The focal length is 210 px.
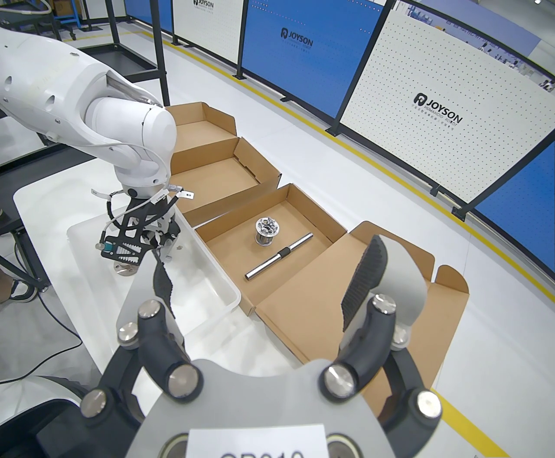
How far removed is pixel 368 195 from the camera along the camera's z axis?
4.700ft

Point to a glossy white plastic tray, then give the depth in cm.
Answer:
(204, 282), 43.8 cm

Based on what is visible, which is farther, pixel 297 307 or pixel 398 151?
pixel 398 151

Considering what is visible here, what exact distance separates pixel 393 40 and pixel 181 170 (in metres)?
1.840

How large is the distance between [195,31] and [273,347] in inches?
129.72

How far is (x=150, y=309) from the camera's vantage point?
0.254 ft

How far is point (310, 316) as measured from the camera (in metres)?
0.380

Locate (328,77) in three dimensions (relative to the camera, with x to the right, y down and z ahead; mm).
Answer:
(500, -1295, 1812)

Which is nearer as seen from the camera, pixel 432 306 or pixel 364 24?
pixel 432 306

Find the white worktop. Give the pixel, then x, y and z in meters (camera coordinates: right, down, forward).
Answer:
(47, 203), at (-0.521, -0.047, 0.459)

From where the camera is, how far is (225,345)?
38.1 centimetres

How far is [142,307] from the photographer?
7.8 centimetres

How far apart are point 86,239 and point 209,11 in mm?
2896

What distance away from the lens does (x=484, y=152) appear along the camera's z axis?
1.427 meters

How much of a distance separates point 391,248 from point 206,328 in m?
0.375

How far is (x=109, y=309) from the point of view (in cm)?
37.3

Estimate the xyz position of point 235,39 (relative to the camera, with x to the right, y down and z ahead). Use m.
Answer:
(-0.391, -1.944, 2.130)

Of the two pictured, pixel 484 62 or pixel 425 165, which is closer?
pixel 484 62

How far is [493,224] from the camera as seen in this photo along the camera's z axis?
1.596 meters
